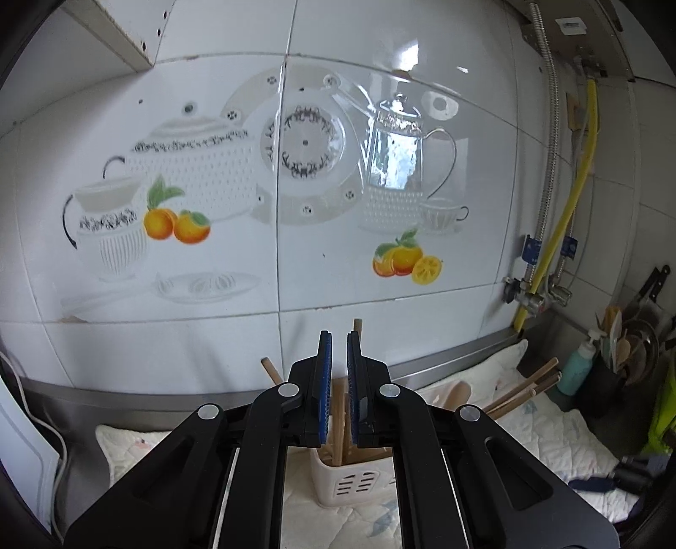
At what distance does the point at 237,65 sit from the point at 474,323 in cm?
46.5

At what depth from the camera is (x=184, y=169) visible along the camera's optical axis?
17.8 centimetres

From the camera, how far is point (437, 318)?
345 millimetres

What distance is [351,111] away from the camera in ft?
0.679

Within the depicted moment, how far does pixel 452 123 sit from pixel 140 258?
35.3cm

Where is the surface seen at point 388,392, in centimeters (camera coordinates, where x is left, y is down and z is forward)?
(-1.6, 3.9, 7.8)

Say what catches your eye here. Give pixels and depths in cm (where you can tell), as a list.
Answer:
- holder [351,477]: 19.0 cm
- white appliance [17,455]
- dark utensil rack [603,386]
- wooden stick [338,422]

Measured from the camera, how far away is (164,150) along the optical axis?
0.164 meters

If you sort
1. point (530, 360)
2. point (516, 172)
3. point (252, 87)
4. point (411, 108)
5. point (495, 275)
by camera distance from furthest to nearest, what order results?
point (530, 360) > point (495, 275) > point (516, 172) > point (411, 108) > point (252, 87)

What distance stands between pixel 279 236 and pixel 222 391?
7.99 inches

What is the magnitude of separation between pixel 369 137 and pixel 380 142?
1.2 centimetres

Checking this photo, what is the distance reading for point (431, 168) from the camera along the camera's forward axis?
0.837 ft

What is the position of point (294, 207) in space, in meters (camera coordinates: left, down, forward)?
(0.041, -0.058, 0.225)

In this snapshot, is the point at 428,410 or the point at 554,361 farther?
the point at 554,361

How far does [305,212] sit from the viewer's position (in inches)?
9.05

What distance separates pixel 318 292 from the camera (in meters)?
0.264

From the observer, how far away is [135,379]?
224 millimetres

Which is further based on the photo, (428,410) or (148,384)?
(148,384)
